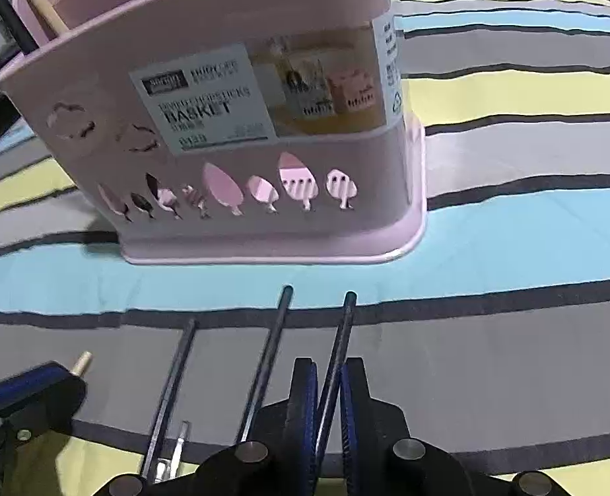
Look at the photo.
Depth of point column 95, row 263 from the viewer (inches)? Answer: Approximately 7.5 inches
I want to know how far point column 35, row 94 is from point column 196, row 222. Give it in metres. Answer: Approximately 0.082 metres
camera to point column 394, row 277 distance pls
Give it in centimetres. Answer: Approximately 14.1 centimetres
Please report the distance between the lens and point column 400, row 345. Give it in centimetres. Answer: Approximately 12.5 centimetres
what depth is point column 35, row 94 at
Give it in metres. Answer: Approximately 0.113 metres
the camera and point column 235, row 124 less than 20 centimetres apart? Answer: Yes
